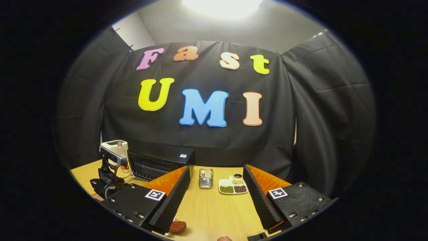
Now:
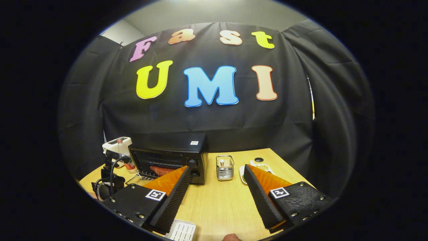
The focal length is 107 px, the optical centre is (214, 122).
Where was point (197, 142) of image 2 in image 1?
[185, 156]
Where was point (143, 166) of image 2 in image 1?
[137, 168]
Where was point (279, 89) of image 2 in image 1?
[265, 115]
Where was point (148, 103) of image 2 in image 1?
[148, 114]
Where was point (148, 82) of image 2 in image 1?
[150, 95]
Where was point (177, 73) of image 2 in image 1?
[176, 92]
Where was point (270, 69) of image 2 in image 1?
[260, 96]
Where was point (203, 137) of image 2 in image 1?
[191, 152]
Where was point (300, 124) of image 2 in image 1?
[281, 148]
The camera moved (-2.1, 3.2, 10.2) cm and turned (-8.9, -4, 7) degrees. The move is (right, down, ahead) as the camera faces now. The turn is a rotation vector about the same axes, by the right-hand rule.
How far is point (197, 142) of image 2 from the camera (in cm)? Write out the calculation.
Match in image 1: (185, 156)
Lens distortion: too large to triangulate
Estimated depth ~ 42.8 cm
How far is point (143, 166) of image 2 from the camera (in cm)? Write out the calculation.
Match in image 1: (137, 168)
Lens distortion: too large to triangulate
Estimated depth ~ 36.5 cm
